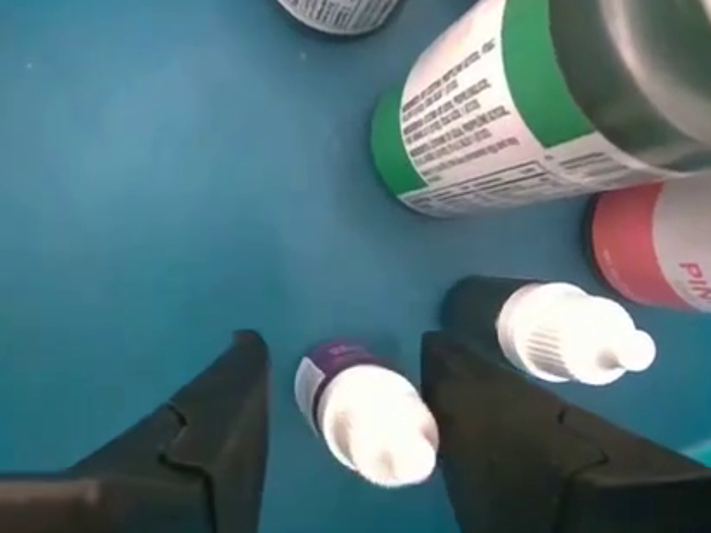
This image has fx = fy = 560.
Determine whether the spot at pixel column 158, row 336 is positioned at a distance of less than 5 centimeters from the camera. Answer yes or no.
no

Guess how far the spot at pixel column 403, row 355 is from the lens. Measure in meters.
0.132 meters

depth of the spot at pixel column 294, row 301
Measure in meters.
0.126 meters

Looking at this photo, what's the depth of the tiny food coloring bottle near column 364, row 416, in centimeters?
8.7 centimeters

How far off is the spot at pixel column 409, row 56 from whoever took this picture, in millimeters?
130 millimeters

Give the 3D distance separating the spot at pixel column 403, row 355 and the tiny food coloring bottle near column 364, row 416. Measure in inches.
1.8 inches

